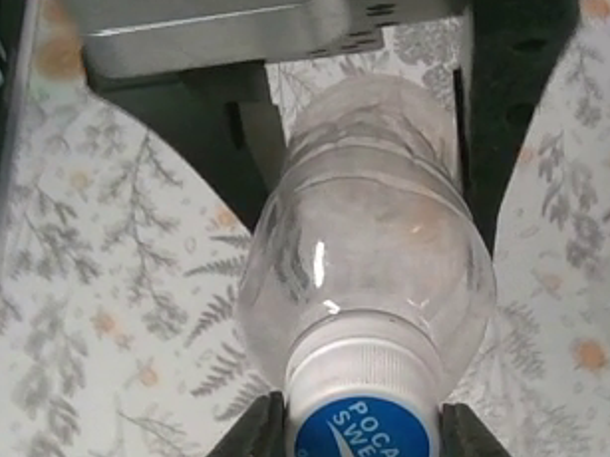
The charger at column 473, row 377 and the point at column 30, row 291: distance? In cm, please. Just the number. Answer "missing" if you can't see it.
missing

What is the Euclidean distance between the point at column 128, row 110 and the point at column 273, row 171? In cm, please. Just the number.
5.4

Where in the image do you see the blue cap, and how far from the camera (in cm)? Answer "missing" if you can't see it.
column 362, row 438, 13.7 cm

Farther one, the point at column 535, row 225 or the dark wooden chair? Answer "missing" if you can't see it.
missing

